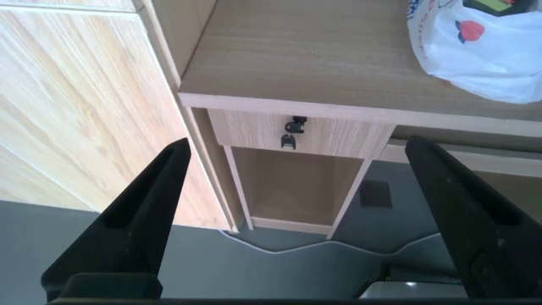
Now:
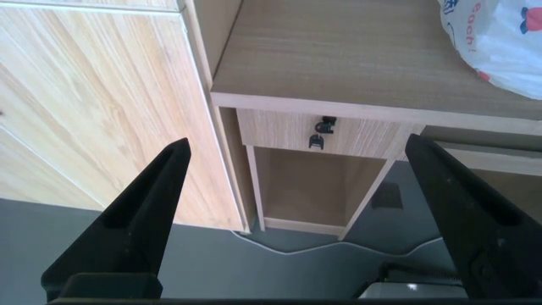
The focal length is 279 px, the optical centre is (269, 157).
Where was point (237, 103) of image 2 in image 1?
[206, 104]
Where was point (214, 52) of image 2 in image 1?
[185, 51]
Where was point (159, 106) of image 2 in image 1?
[130, 106]
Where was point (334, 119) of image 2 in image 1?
[304, 119]
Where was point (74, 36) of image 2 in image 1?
[36, 37]
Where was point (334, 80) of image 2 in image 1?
[302, 80]
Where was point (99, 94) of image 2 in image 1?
[70, 95]
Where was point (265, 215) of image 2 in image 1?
[252, 215]
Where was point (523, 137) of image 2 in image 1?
[496, 136]
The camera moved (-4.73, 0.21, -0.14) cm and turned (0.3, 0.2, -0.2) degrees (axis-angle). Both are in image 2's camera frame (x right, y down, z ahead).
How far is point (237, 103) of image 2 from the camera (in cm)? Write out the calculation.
Match in image 1: (206, 104)
Lens distortion: small
Without the rotation = (206, 104) rotated by (-0.3, -0.2, 0.2) degrees = (205, 105)
Parallax in x = 205 - 237 = -32 px
Pixels from centre = 205 - 269 = -64 px
Depth = (focal length * move right - pixels from centre * move ahead) / parallax = (279 * (-4.73) - (-64) * (-0.14)) / (-32) = (-1319.67 - 8.96) / (-32) = -1328.63 / (-32) = 41.5 cm
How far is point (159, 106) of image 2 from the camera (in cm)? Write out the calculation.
Match in image 1: (130, 106)
Lens distortion: small
Without the rotation = (130, 106) rotated by (-0.3, -0.2, 0.2) degrees = (129, 107)
Parallax in x = 129 - 159 = -30 px
Pixels from centre = 129 - 269 = -140 px
Depth = (focal length * move right - pixels from centre * move ahead) / parallax = (279 * (-4.73) - (-140) * (-0.14)) / (-30) = (-1319.67 - 19.6) / (-30) = -1339.27 / (-30) = 44.6 cm
